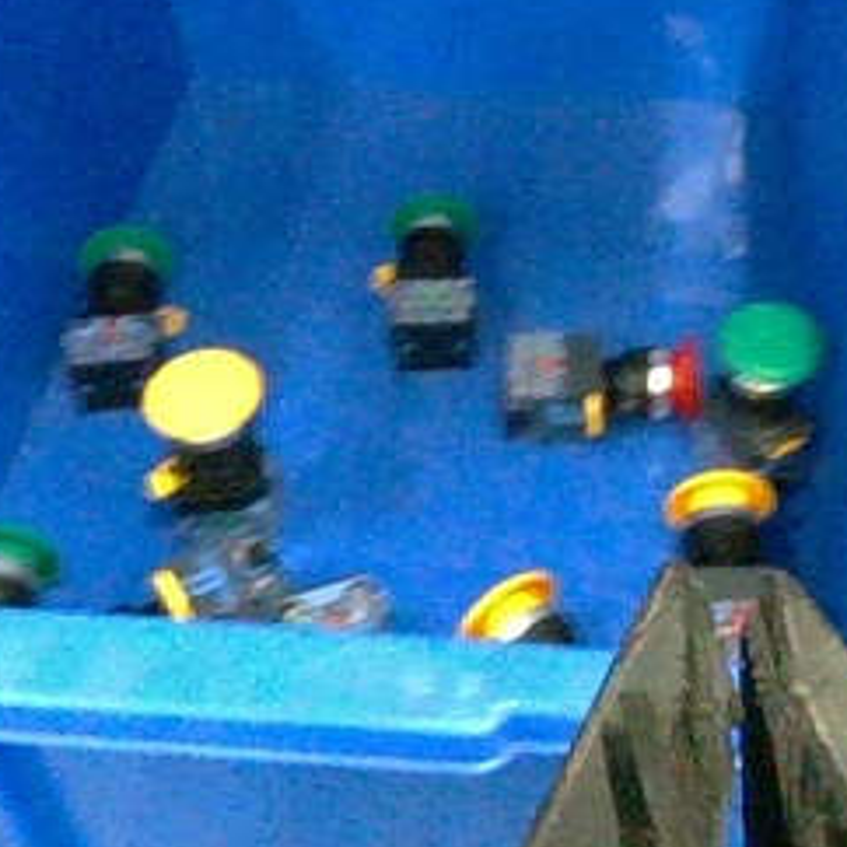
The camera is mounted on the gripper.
Query: is the yellow button @ [201, 397] thinner than 3 centimeters across
Result: No
Query: the depth at the yellow button @ [201, 397]? Answer in centimetres. Just the number.
Result: 51.6
Query: How far is the small red-tipped switch @ [610, 386] from where the picture was taken? Answer in centimetres. Just the number.
Result: 56.7
